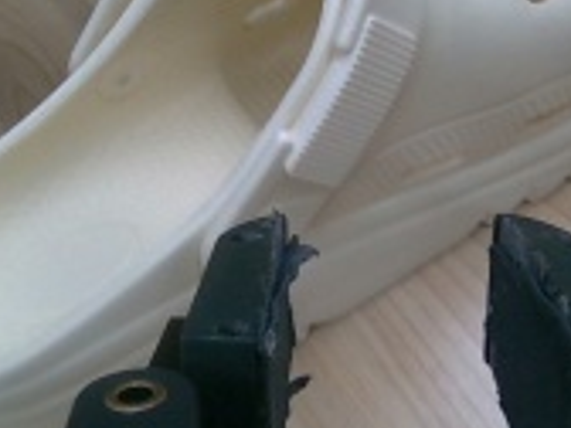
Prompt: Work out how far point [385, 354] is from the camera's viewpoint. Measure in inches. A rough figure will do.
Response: Around 8 in

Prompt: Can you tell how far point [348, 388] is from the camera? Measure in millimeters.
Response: Around 203 mm

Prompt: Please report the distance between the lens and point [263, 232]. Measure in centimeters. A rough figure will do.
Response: Around 10 cm

